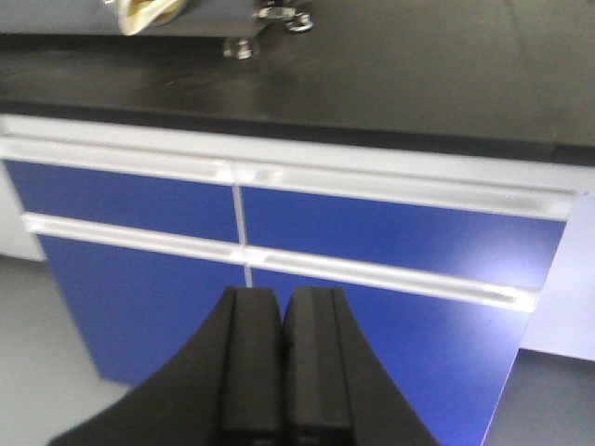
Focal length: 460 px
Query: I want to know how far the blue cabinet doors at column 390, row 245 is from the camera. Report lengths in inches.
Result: 24.0
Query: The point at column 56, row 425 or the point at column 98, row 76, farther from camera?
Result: point at column 56, row 425
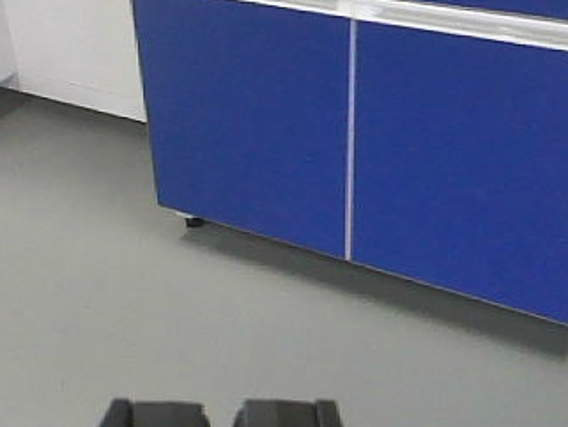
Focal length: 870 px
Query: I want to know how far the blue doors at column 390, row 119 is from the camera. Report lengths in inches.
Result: 49.1
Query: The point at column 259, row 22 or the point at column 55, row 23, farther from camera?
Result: point at column 55, row 23
